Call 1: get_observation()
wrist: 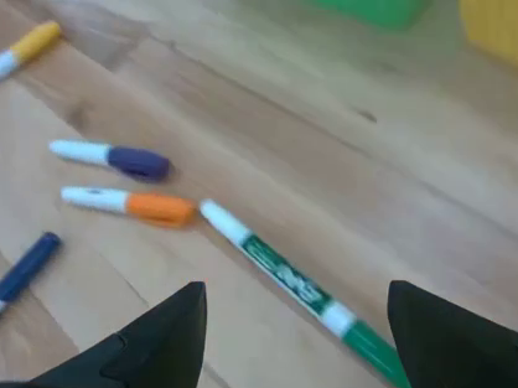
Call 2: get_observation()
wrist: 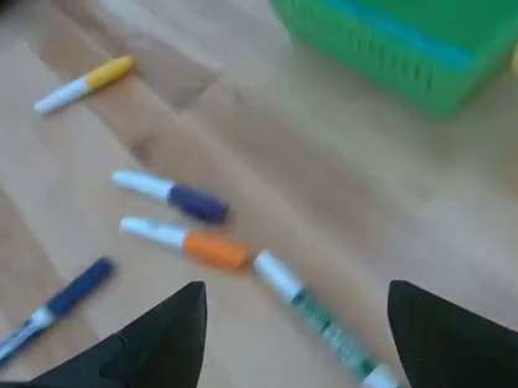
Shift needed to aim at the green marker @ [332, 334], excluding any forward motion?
I'd say 0.024 m to the right and 0.057 m down.

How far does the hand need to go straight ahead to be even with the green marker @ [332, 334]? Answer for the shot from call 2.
Looks like 0.061 m.

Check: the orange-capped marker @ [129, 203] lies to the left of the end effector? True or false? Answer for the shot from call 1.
True.

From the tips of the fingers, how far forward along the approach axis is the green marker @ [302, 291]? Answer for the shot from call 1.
0.053 m from the fingertips.

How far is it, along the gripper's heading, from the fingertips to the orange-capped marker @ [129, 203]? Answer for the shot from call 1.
Roughly 0.106 m.

